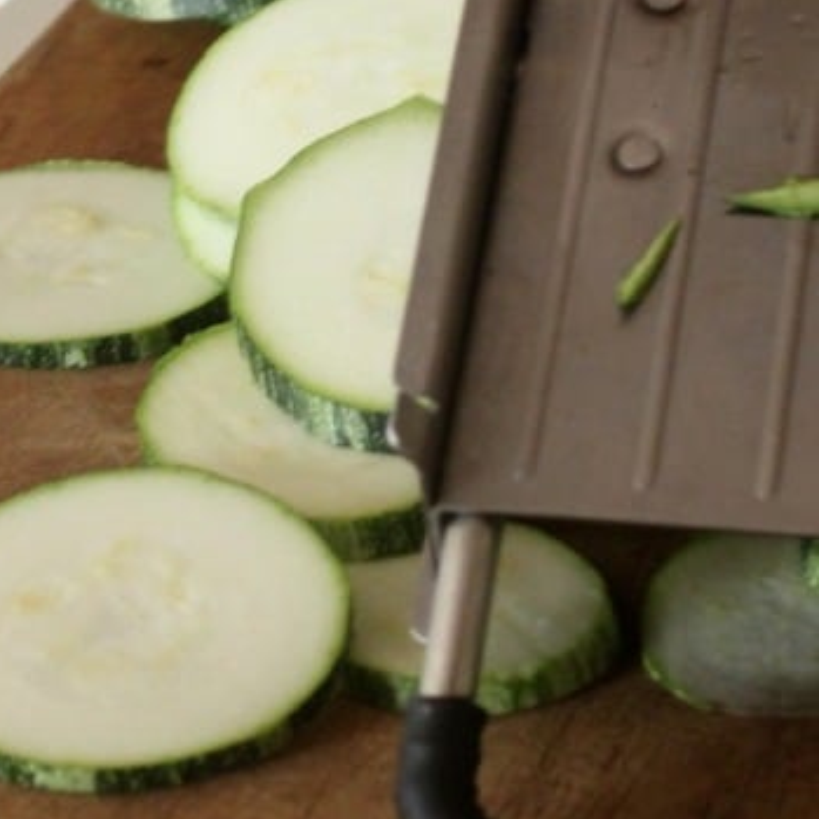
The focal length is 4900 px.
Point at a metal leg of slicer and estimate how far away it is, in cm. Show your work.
Pixel: (458, 604)
Endpoints: (444, 695), (472, 515)
Size in pixels = √((472 − 444)² + (695 − 515)²) = 182 px
Physical size ≈ 2.5 cm
Distance from the camera = focal length × physical size ÷ size in pixels = 4900 × 2.5 ÷ 182 = 67.3 cm
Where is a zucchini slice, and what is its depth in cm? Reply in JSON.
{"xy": [120, 632], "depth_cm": 71.6}
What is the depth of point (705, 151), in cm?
70.4
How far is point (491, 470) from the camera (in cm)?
67.4
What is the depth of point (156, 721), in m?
0.700
